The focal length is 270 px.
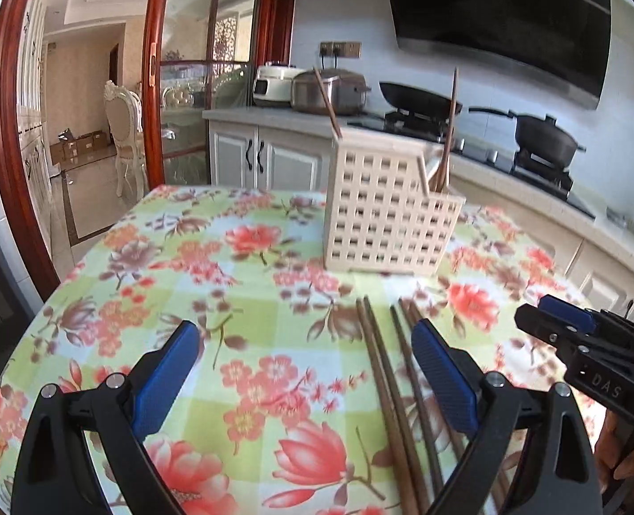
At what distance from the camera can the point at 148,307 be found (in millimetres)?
235

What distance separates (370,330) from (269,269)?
132mm

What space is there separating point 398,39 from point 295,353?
4.126 ft

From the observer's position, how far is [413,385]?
0.650ft

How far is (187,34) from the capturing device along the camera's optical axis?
0.923 metres

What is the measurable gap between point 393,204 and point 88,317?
1.110 ft

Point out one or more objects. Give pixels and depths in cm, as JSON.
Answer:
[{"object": "chopsticks", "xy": [391, 382], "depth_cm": 20.1}, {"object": "desk", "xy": [263, 267], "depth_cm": 31.0}, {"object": "basket", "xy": [388, 208], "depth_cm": 26.8}]

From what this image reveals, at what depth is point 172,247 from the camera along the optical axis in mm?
322

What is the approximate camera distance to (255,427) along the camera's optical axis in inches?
6.33

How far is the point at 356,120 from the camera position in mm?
957

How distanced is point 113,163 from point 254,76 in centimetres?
304.4

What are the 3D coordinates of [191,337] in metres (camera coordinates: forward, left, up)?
(0.103, 0.052, -0.034)

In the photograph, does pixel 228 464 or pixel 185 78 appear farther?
pixel 185 78

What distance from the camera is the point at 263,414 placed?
170mm

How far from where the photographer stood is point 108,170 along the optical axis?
275.0 cm

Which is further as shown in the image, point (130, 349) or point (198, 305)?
point (198, 305)

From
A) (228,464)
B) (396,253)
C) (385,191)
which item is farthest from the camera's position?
(396,253)

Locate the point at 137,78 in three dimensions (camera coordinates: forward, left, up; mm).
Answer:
(3117, 2980, 2990)
